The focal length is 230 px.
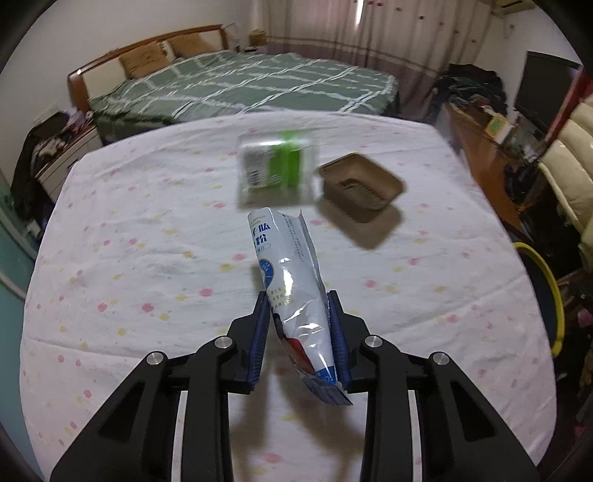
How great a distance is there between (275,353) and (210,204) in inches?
5.58

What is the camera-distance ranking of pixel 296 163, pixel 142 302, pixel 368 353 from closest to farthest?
pixel 368 353, pixel 142 302, pixel 296 163

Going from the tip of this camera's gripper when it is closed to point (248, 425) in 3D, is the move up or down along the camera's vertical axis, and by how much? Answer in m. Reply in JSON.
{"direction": "down", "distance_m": 0.071}

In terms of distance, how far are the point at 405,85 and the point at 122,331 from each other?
120.71 inches

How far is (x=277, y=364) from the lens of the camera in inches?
4.96

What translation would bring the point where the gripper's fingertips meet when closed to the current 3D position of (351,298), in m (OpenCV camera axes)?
(0.041, 0.003, 0.024)

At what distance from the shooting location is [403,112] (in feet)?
7.343

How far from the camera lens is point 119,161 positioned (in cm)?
22.5

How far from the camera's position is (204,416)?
43 millimetres

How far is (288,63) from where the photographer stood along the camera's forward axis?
4.740 ft

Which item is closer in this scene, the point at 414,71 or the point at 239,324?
the point at 239,324

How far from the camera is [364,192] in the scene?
0.219 meters

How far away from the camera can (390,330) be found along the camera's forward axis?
0.141 meters

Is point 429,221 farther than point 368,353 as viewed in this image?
Yes

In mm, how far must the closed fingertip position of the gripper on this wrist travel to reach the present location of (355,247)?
78

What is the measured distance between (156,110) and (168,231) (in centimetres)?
107.9

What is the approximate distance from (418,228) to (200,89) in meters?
1.321

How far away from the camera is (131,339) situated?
0.399 ft

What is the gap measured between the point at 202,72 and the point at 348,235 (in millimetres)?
1944

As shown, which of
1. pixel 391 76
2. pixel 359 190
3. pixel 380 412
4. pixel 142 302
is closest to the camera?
pixel 380 412

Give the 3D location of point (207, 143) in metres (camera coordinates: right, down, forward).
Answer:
(-0.105, -0.124, 0.246)

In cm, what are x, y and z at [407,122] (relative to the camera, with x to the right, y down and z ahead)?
(18.7, -20.0, 30.2)

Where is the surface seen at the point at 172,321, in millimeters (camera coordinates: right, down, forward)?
(-83, 53, 135)

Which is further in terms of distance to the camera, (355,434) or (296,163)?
(296,163)

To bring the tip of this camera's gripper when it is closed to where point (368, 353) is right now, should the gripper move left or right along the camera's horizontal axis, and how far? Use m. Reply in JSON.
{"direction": "right", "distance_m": 0.026}

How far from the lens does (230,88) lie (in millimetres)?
972

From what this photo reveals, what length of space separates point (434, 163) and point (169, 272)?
34.1cm
